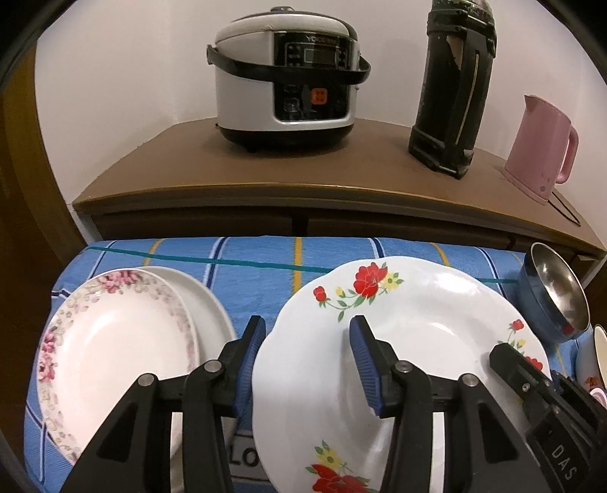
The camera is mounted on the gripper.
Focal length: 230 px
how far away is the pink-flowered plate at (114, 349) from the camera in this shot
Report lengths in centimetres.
about 13.6 cm
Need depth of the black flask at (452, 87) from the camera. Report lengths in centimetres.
about 20.1 cm
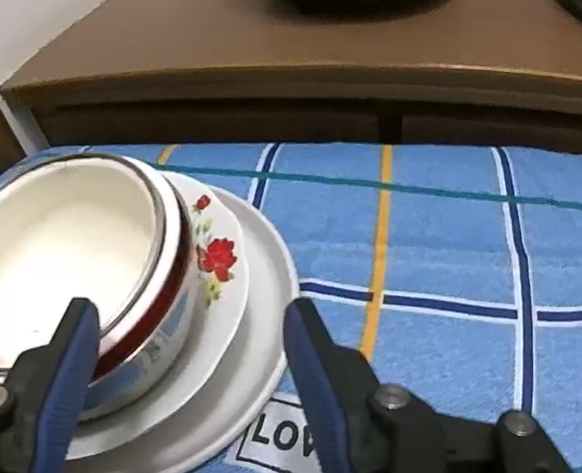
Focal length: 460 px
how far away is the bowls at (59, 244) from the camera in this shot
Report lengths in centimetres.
about 19.3 cm
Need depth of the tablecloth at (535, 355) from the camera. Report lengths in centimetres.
about 19.3 cm
